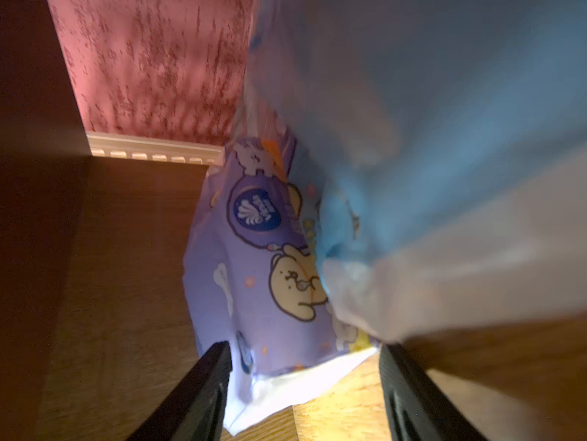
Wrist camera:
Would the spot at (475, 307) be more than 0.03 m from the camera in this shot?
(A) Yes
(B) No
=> (A) Yes
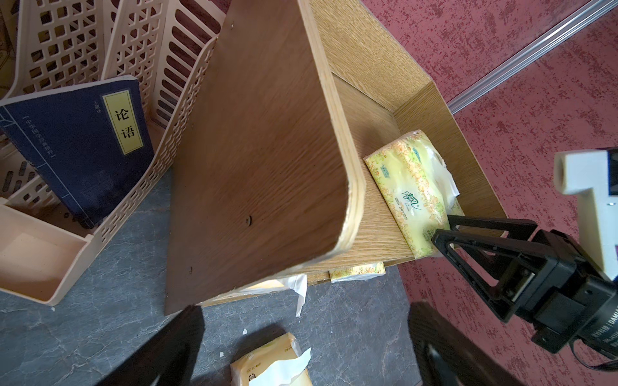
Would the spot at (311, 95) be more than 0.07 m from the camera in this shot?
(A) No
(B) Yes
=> (B) Yes
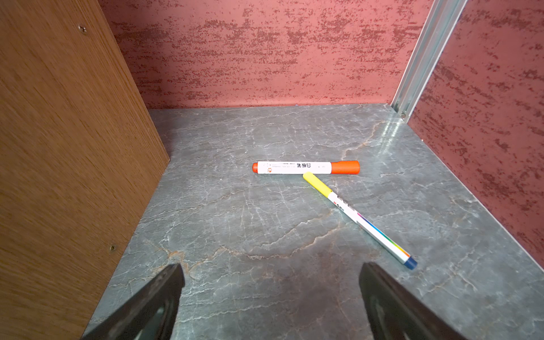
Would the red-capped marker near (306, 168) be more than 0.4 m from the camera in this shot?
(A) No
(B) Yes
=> (A) No
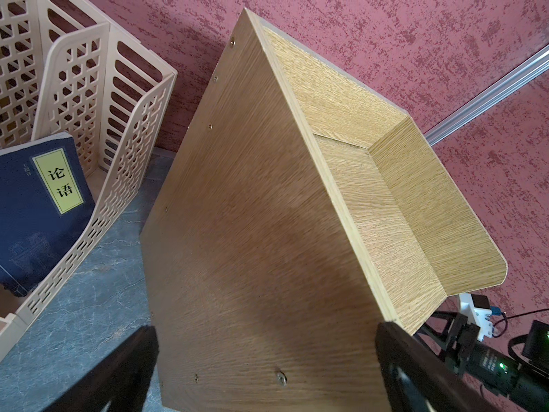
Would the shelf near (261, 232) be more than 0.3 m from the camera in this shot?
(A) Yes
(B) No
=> (B) No
